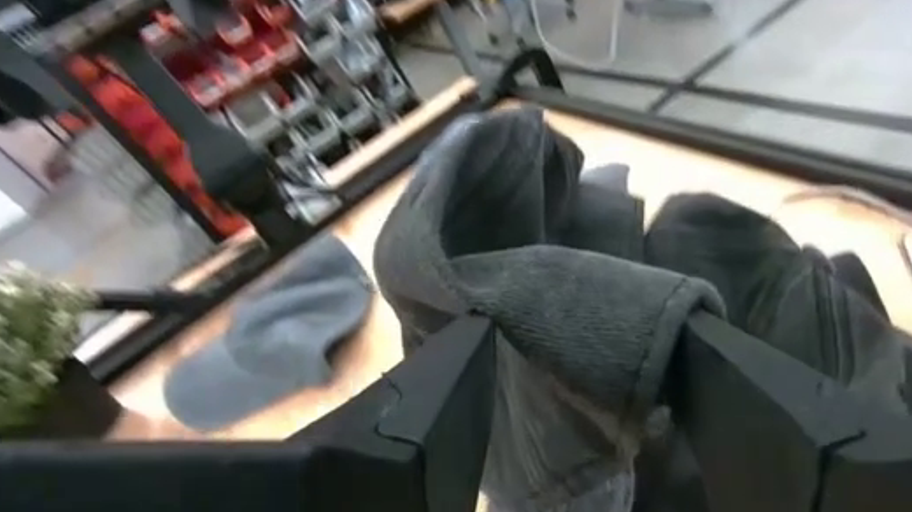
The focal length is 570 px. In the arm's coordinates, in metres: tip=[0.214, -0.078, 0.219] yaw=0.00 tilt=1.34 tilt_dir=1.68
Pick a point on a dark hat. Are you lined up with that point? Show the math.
Dark hat: pixel (567, 325)
Spot straight below the gripper: (578, 327)
Offset right in the picture ≈ 0.001 m
Offset up in the picture ≈ -0.008 m
Picture right, in the arm's axes = (cos(yaw), sin(yaw)) = (cos(0.00), sin(0.00)) = (1.000, 0.000)
Picture up, in the arm's axes = (-sin(yaw), cos(yaw)) = (0.000, 1.000)
Move = offset right × picture right + offset up × picture up = 0.001 × (1.000, 0.000) + (-0.008) × (0.000, 1.000) = (0.001, -0.008) m
New position = tip + move = (0.214, -0.078) + (0.001, -0.008) = (0.215, -0.086) m
Distance to move = √(0.001² + (-0.008)²) = 0.008 m
Lined up (within 0.02 m)? 0.008 < 0.02, so yes
